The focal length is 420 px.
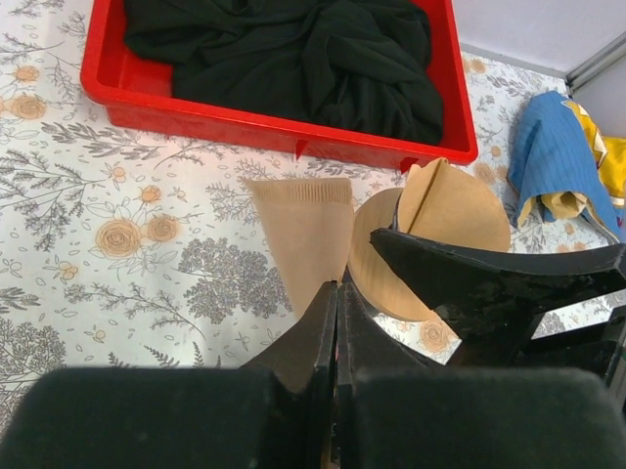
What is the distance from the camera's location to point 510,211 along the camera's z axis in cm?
60.8

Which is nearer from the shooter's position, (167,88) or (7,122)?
(7,122)

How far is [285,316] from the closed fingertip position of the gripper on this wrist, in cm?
31.3

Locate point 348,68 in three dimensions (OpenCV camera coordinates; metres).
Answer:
(0.043, -0.194, 0.491)

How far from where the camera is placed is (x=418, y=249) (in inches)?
8.37

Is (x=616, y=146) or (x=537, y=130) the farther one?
(x=616, y=146)

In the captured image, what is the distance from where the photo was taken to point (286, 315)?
453 mm

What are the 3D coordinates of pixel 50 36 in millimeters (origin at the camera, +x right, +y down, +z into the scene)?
(-279, -211, 470)

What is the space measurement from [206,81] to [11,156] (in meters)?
0.202

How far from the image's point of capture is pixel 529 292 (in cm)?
17.9

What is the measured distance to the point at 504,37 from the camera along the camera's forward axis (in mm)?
710

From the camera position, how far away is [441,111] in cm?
54.9

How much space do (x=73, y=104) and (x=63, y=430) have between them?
50.3 cm

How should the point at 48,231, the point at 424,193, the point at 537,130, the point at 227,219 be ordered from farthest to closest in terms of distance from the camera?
the point at 537,130
the point at 227,219
the point at 48,231
the point at 424,193

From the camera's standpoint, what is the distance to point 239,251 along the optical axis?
0.459 metres

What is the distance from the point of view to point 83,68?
1.270 ft

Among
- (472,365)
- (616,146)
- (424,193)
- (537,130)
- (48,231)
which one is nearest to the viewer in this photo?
(472,365)

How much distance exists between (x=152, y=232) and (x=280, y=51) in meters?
0.260

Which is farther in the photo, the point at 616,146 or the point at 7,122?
the point at 616,146

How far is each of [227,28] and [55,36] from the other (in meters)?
0.182

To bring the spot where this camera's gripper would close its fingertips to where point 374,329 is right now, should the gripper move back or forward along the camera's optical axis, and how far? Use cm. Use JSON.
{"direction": "back", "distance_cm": 5.0}

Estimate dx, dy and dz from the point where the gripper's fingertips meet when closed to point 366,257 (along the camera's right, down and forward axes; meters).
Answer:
(0.035, -0.002, 0.192)

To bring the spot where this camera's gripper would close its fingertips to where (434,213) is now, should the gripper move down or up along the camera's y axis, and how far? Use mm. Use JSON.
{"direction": "up", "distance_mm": 37}

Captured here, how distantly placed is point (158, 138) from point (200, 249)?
0.133 metres

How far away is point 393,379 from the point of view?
3.3 cm

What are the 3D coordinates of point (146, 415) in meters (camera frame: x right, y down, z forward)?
(-0.012, 0.014, 0.032)

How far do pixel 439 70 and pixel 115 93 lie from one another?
1.362ft
